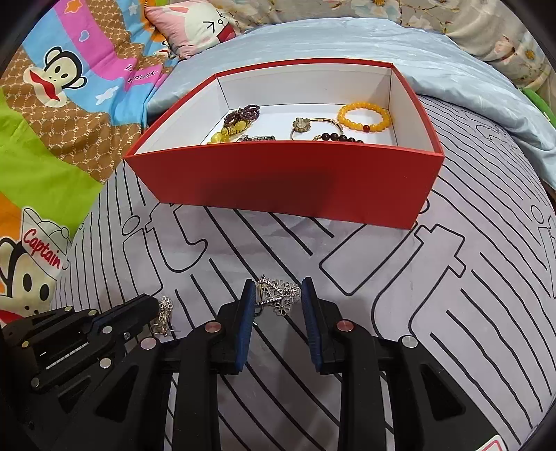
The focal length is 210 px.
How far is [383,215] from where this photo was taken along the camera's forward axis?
124mm

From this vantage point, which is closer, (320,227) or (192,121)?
(320,227)

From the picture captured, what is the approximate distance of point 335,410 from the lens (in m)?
0.086

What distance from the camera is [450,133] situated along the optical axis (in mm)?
170

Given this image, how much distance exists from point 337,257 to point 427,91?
296mm

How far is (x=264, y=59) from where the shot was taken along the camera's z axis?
0.989 feet

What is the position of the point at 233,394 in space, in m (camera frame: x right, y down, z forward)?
(-0.027, 0.096, 0.100)

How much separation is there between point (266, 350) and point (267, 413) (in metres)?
0.041

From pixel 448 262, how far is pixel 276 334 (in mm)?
122

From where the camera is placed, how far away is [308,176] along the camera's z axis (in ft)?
0.375

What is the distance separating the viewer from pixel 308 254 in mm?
136

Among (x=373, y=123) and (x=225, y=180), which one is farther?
(x=373, y=123)

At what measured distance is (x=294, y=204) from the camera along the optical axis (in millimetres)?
142

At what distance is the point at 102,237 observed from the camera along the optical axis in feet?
0.625

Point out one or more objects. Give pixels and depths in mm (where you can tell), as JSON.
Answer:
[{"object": "silver flower earring", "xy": [282, 295], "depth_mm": 127}, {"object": "cartoon monkey blanket", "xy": [58, 104]}, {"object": "yellow bead bracelet", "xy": [365, 116]}, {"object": "red box", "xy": [284, 179], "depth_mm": 122}, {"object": "light blue quilt", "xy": [399, 51]}]

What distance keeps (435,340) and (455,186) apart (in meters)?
0.129

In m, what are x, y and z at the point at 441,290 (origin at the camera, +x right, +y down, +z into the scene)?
(0.103, 0.036, 0.104)
